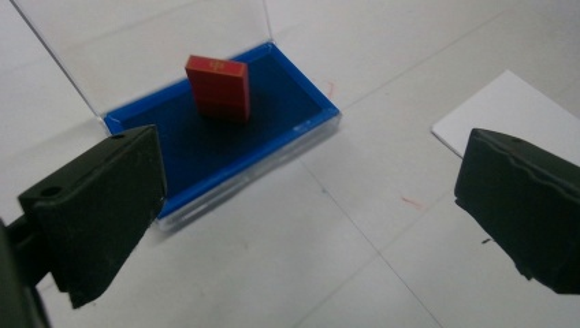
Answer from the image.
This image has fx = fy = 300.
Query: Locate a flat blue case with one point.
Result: (x=226, y=146)
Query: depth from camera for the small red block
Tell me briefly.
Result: Maybe 6.6 inches.
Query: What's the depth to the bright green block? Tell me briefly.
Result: The camera can't see the bright green block from here.
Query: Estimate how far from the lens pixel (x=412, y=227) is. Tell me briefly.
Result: Depth: 7.2 inches.
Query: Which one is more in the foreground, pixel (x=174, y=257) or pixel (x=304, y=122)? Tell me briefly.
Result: pixel (x=174, y=257)
